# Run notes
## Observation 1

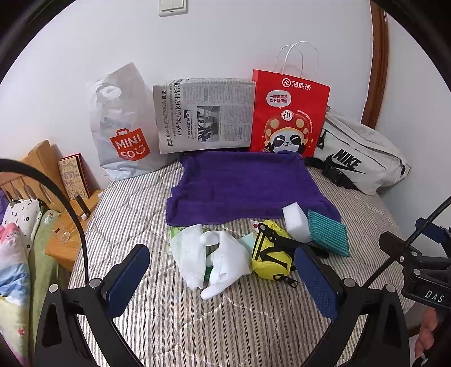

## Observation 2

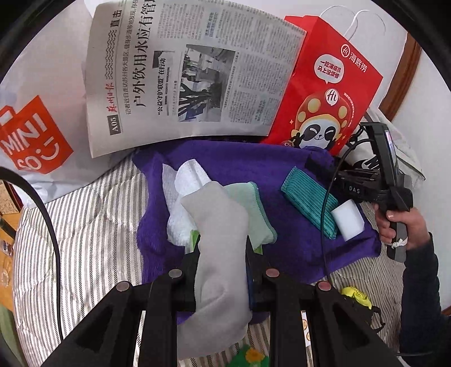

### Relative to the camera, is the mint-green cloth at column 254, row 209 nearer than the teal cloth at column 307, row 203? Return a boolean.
True

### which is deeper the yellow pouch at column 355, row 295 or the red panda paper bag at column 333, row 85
Probably the red panda paper bag.

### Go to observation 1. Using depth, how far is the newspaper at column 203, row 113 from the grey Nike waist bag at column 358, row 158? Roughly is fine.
0.48 m

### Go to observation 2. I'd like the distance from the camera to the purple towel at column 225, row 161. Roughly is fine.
The depth is 0.25 m.

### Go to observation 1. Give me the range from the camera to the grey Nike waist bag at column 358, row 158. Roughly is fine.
0.40 m or so.

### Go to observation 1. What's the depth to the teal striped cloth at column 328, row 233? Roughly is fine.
Its depth is about 0.30 m.

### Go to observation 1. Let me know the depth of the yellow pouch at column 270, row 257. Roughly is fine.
Estimated at 0.27 m.

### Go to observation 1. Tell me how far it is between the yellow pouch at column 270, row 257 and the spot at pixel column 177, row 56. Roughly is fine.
I get 0.56 m.

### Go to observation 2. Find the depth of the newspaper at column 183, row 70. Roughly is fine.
I'd say 0.16 m.

